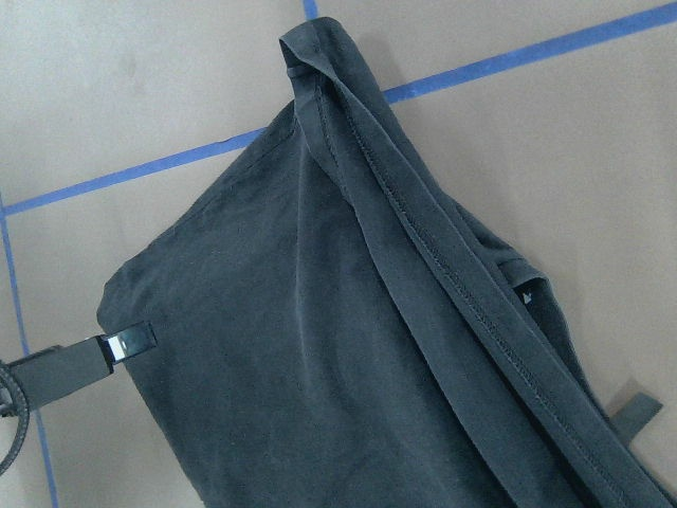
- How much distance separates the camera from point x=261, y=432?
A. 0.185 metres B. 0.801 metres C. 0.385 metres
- C
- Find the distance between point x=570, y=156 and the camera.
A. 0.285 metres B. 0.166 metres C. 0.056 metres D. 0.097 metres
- A
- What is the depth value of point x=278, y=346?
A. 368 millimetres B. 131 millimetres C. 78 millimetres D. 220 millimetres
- A
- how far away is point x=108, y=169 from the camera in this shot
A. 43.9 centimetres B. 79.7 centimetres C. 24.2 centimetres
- A
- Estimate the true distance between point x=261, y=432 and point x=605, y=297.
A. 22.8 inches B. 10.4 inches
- B
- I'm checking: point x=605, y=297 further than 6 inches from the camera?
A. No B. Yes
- B
